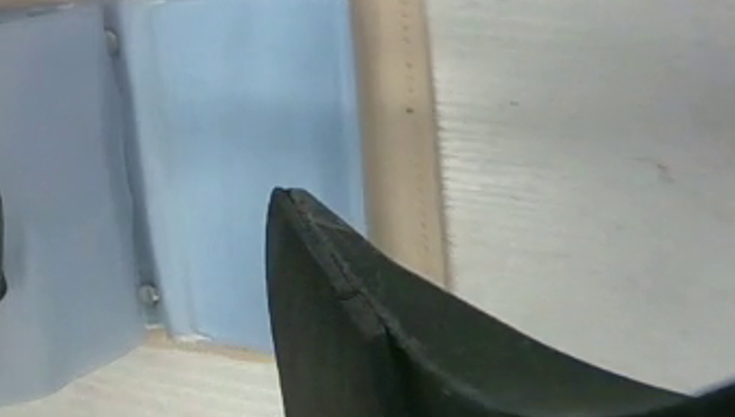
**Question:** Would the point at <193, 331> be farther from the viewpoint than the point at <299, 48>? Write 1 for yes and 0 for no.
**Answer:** 1

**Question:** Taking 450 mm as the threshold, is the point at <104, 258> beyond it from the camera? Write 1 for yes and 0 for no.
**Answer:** 0

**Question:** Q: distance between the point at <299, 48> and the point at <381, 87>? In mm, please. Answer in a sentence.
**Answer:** In the real scene, the point at <299, 48> and the point at <381, 87> are separated by 22 mm, point to point.

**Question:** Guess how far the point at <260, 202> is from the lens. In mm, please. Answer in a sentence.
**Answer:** In camera coordinates, the point at <260, 202> has a depth of 249 mm.

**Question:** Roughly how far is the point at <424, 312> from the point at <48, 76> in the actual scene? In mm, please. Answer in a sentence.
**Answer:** Going straight from the point at <424, 312> to the point at <48, 76> covers 164 mm.

